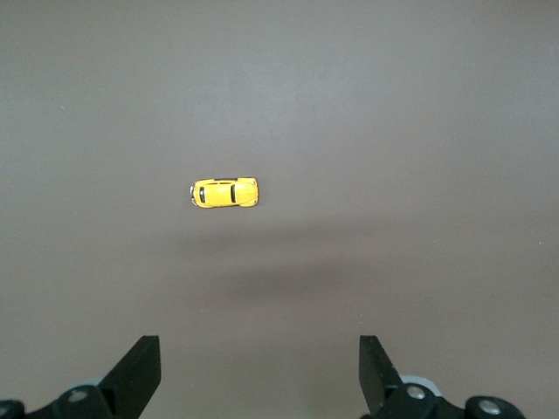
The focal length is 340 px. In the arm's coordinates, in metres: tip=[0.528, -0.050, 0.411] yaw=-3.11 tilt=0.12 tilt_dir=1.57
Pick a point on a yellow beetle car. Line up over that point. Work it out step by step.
Yellow beetle car: at (230, 191)
Spot straight below the gripper: (277, 199)
Offset right in the picture ≈ -0.073 m
Offset up in the picture ≈ 0.019 m
Picture right, in the arm's axes = (cos(yaw), sin(yaw)) = (cos(-3.11), sin(-3.11)) = (-1.000, -0.032)
Picture up, in the arm's axes = (-sin(yaw), cos(yaw)) = (0.032, -1.000)
Move = offset right · picture right + offset up · picture up = -0.073 · (-1.000, -0.032) + 0.019 · (0.032, -1.000) = (0.074, -0.017) m
Target = tip + move = (0.528, -0.050) + (0.074, -0.017) = (0.602, -0.067) m
Distance to move = √(0.074² + (-0.017)²) = 0.076 m
Lined up before moving (within 0.02 m)? 0.076 ≥ 0.02, so no
